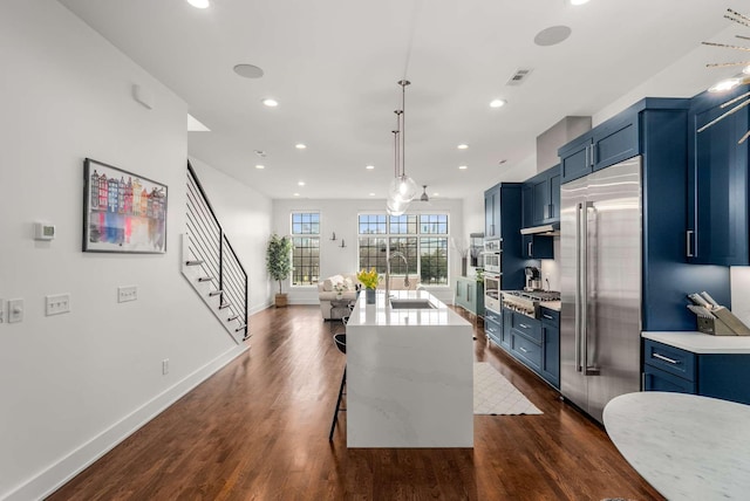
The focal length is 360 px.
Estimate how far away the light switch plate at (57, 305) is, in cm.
232.4
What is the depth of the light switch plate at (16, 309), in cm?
205.7
